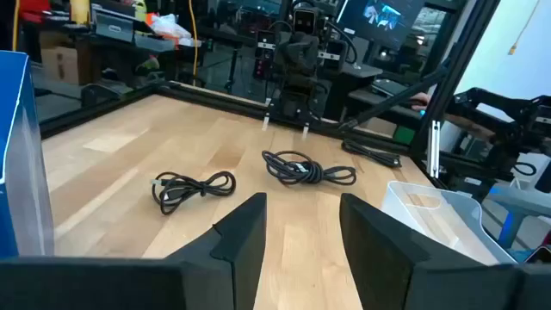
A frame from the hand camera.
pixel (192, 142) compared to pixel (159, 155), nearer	pixel (159, 155)
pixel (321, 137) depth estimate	75 cm
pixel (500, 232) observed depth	89 cm
